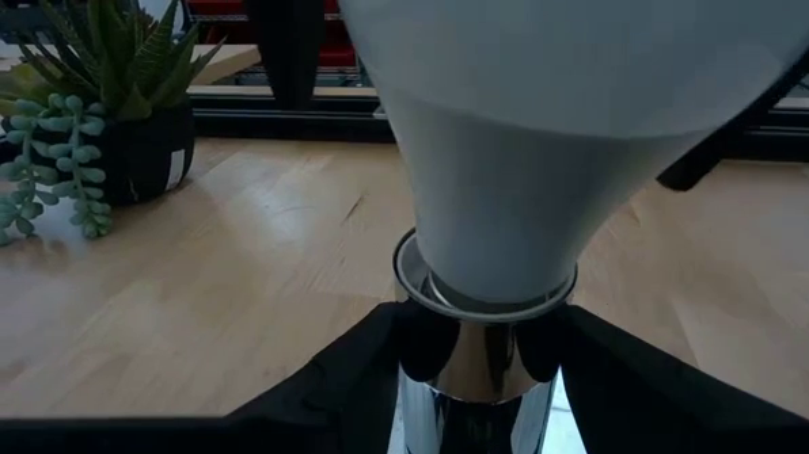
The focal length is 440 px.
[request] Scanning the photo from left to right, which object comes up first: the small plant seen at <82, 122> or the socket seen at <473, 393>?
[reply] the small plant
[request] Explaining to a person looking back at the camera: is the socket seen at <473, 393> on their right or left relative to the small plant seen at <82, 122>?
[reply] left
[request] If the image is covered over from the bottom upward, is the socket seen at <473, 393> hidden before the small plant seen at <82, 122>?
[reply] yes
[request] Suppose the wrist-camera picture is spun 180 degrees. Of the small plant seen at <82, 122> or the socket seen at <473, 393>, which ends up closer to the image's top?
[reply] the socket
